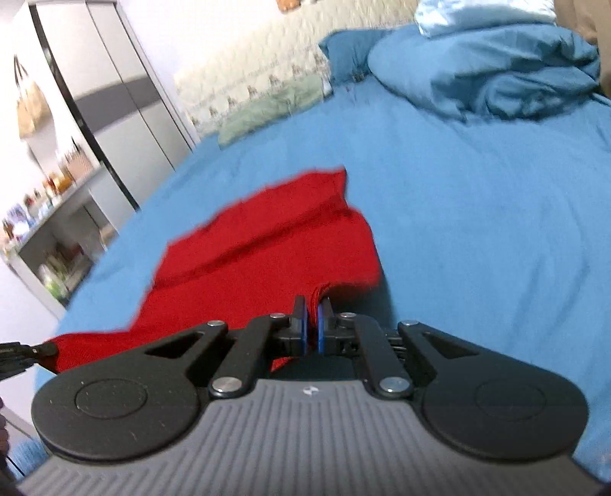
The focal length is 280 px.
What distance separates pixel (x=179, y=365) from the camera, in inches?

2.5 inches

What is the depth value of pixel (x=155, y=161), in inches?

59.9 inches

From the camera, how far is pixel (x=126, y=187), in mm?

1239 millimetres

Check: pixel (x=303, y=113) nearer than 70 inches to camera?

yes

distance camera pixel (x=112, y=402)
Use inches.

1.7 inches

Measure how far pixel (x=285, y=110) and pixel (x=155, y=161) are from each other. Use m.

0.875 metres

